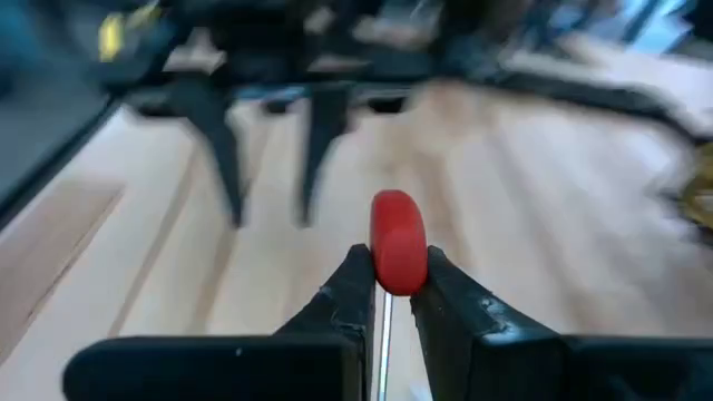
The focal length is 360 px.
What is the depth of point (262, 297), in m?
0.227
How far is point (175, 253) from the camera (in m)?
0.238
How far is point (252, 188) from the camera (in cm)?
29.4
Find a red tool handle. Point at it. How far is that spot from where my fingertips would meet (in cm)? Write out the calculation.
Where the fingertips would meet: at (395, 264), depth ≈ 10.9 cm
Red tool handle: at (399, 252), depth ≈ 8.8 cm
Ahead = object depth − fingertip depth = 8.8 − 10.9 = -2.1 cm
Right of the fingertips ≈ -0.1 cm
Down from the fingertips ≈ -0.6 cm
Total distance = √(ahead² + right² + down²) = √((-2.1)² + (-0.1)² + (-0.6)²) = 2.2 cm
